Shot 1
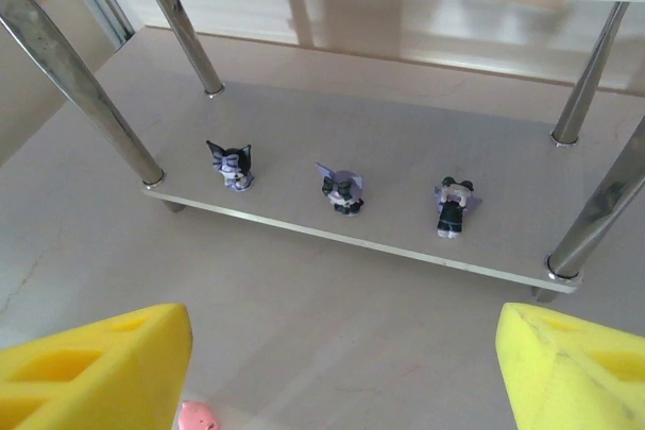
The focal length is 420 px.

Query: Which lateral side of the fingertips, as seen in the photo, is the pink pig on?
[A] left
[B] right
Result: A
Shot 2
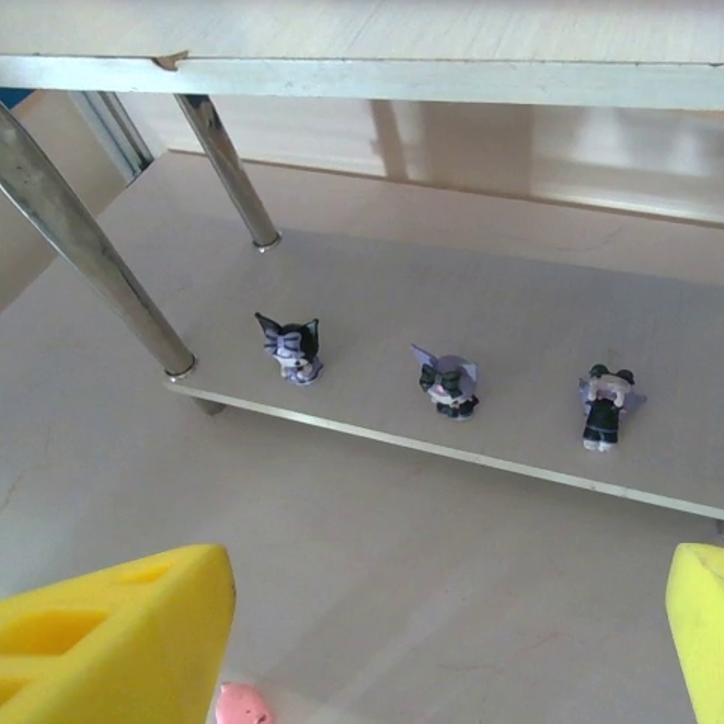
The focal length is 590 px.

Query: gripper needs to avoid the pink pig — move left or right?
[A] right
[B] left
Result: A
